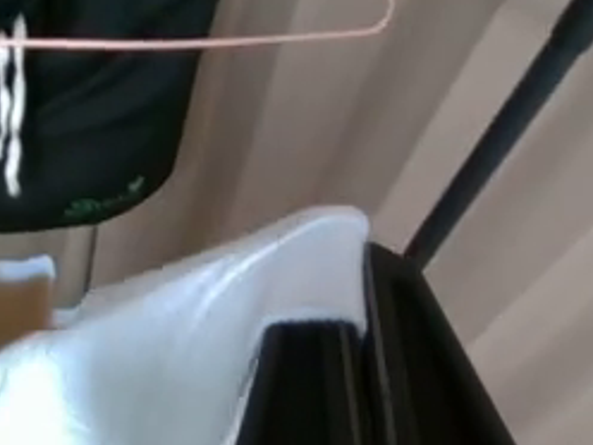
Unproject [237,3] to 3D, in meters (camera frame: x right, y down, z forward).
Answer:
(-0.072, -0.263, 0.974)

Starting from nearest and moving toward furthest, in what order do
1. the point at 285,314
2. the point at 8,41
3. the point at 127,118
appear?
the point at 285,314, the point at 8,41, the point at 127,118

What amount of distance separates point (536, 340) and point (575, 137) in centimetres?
33.7

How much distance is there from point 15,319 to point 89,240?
244 mm

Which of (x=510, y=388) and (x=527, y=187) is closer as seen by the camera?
(x=527, y=187)

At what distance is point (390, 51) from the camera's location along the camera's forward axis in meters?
0.935

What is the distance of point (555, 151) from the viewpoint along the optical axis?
36.97 inches

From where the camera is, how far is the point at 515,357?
3.802 feet

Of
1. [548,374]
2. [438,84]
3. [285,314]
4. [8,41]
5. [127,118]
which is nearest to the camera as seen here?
[285,314]

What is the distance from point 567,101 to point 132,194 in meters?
0.497

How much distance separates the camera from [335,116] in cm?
104.9

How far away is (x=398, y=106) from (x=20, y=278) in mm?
850

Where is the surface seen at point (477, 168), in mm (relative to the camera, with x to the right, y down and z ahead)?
(110, -32, 483)

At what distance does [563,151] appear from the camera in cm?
93.3

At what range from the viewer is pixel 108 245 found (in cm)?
137.3

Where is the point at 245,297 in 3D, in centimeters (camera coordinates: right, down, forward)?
(-0.8, 1.2, 12.4)

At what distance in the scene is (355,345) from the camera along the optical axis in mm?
103

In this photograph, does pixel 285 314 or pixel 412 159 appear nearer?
pixel 285 314

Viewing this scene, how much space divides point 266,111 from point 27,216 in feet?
1.174

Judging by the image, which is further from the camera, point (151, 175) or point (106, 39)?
point (151, 175)

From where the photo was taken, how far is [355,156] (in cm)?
104.7

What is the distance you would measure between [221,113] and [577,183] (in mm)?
473

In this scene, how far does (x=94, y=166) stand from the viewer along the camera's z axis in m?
0.769
